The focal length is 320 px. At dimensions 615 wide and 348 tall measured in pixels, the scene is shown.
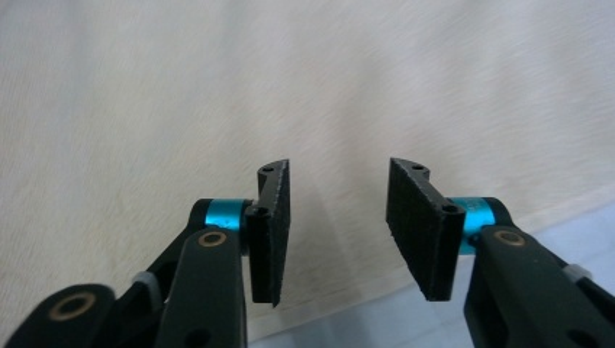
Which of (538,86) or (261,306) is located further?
(538,86)

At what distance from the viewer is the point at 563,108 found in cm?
13.8

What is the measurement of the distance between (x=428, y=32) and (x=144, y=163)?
15.5 cm

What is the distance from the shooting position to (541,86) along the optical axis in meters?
0.144

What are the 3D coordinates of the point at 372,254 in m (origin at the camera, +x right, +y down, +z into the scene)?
(0.024, 0.030, 0.115)

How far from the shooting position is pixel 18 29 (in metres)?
0.202

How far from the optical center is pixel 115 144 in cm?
15.1

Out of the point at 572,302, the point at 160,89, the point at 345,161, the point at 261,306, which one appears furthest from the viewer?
the point at 160,89

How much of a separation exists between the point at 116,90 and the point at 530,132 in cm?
20.2

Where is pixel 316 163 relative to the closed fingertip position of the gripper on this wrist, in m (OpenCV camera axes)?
(-0.005, -0.011, 0.022)

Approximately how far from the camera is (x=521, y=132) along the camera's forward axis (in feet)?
0.442

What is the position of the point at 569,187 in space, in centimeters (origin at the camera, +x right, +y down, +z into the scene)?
(10.3, 0.6, 12.2)

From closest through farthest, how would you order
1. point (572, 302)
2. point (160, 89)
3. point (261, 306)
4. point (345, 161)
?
point (572, 302) < point (261, 306) < point (345, 161) < point (160, 89)

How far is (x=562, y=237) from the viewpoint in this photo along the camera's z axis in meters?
0.114

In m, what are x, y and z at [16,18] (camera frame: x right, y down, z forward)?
(-0.192, -0.103, 0.208)

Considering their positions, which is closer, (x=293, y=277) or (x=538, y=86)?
(x=293, y=277)

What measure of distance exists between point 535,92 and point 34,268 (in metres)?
0.231

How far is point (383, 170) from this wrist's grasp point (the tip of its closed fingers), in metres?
0.030

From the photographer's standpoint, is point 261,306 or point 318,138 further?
point 318,138

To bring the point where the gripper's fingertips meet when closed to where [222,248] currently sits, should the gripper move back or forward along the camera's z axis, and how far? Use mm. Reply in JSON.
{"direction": "back", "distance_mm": 46}

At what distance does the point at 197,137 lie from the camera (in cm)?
14.7

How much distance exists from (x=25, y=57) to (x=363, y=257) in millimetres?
228

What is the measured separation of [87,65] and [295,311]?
0.178 metres

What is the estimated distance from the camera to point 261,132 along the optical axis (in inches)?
5.68

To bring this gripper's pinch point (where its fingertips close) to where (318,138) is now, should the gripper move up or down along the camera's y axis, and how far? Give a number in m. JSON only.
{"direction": "up", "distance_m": 0.022}

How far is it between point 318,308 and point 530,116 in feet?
0.400

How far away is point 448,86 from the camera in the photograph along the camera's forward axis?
14.7 cm
